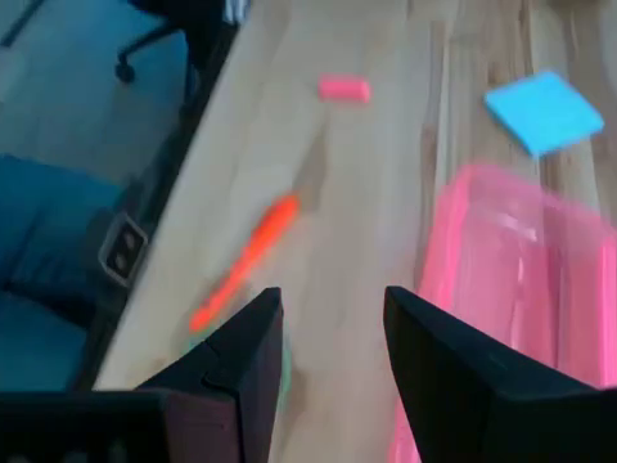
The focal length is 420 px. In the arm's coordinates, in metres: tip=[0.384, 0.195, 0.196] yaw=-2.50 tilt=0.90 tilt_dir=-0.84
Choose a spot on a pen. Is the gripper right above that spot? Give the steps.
Pen: at (247, 263)
Where the gripper would land: (342, 410)
Error right in the picture ≈ -0.070 m
Error up in the picture ≈ 0.110 m
Picture right, in the arm's axes = (cos(yaw), sin(yaw)) = (cos(-2.50), sin(-2.50)) = (-0.801, -0.598)
Picture up, in the arm's axes = (-sin(yaw), cos(yaw)) = (0.598, -0.801)
Move = error right × picture right + error up × picture up = -0.070 × (-0.801, -0.598) + 0.110 × (0.598, -0.801) = (0.122, -0.046) m
New position = tip + move = (0.384, 0.195) + (0.122, -0.046) = (0.506, 0.149) m
Length of the move = √(0.122² + (-0.046)²) = 0.130 m
Lined up (within 0.02 m)? 0.130 ≥ 0.02, so no
